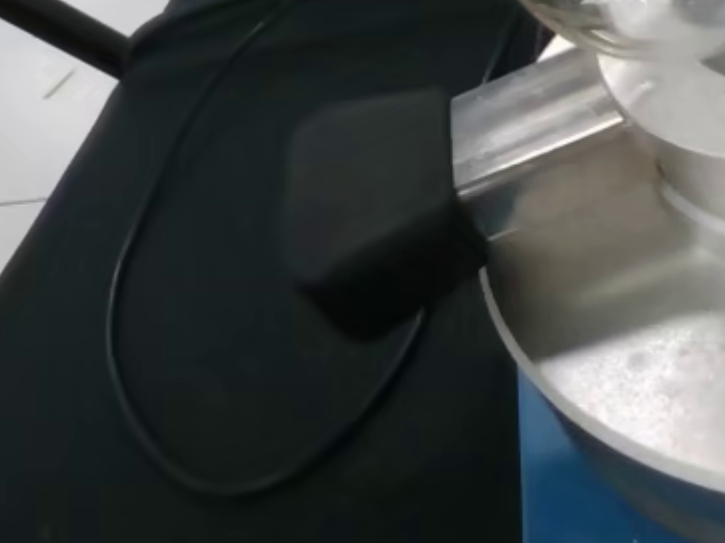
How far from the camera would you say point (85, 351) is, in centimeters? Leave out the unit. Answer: 42.6
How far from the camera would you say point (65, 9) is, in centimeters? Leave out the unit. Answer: 55.3
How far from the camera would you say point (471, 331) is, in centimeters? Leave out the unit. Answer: 33.7
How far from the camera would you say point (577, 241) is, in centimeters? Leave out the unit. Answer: 20.1
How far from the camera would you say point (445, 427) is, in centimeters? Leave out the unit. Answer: 32.0
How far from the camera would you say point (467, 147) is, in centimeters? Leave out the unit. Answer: 19.6
